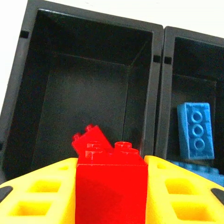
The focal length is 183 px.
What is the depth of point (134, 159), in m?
0.078
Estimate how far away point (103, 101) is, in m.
0.224
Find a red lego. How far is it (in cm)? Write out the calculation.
Pixel: (109, 191)
Opposite edges: (76, 174), (147, 174)
Apparent size = 147 - 76 = 71 px
Actual size ≈ 2.9 cm
Distance from the camera = focal length × actual size / apparent size = 183 × 2.9 / 71 = 7.5 cm
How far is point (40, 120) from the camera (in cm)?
21.1
